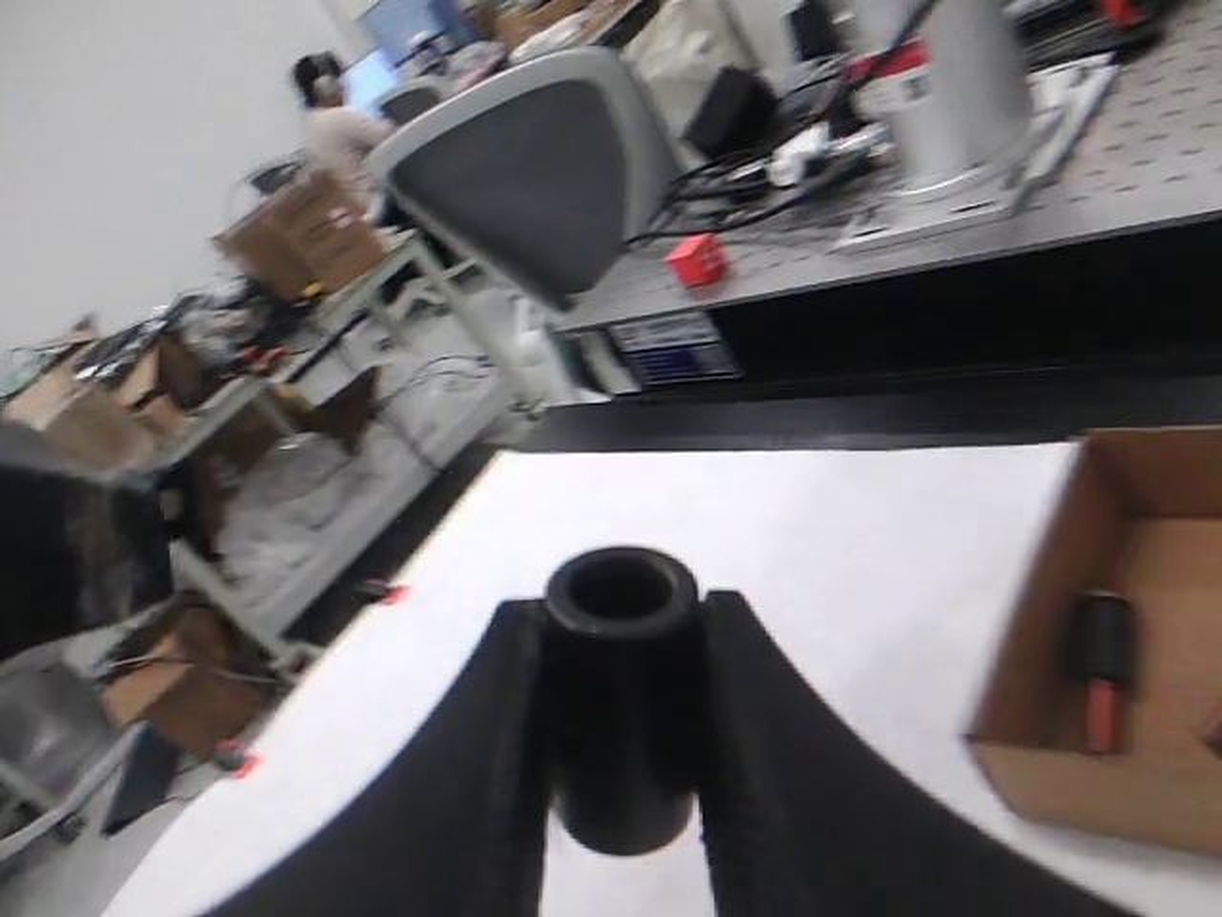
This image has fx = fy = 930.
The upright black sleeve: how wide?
1.7 centimetres
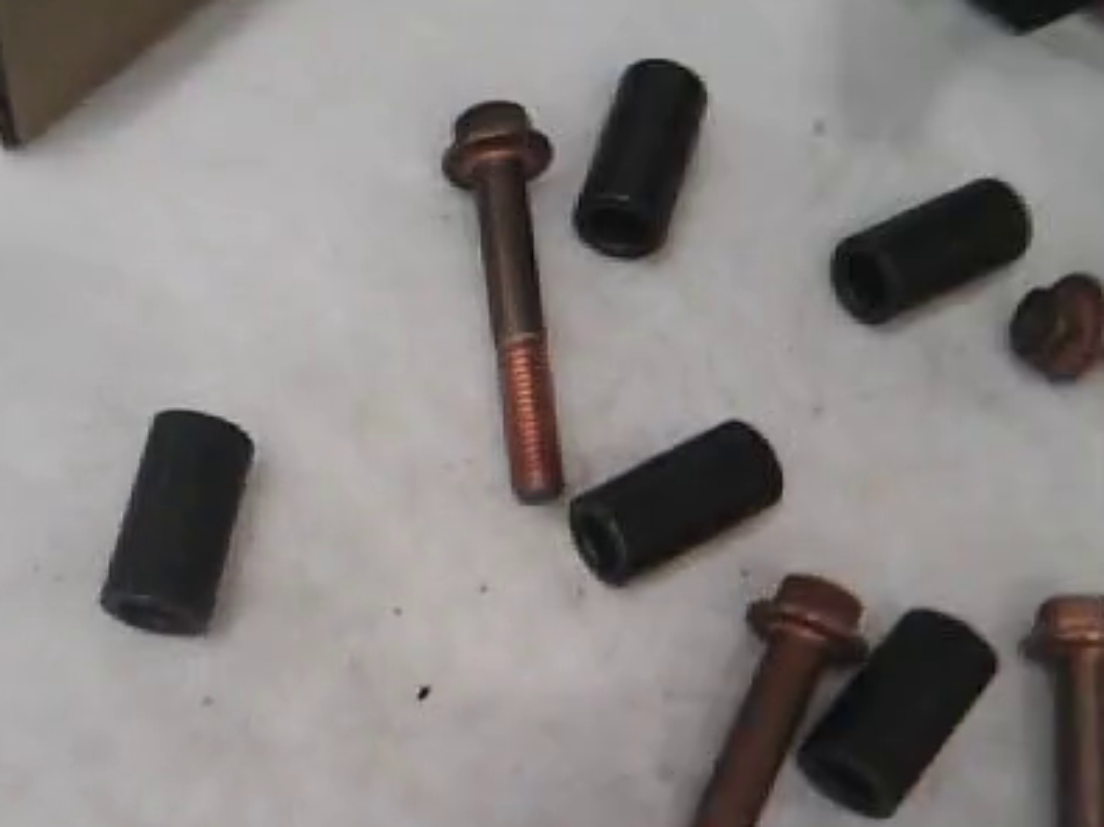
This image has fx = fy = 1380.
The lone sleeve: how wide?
1.7 centimetres
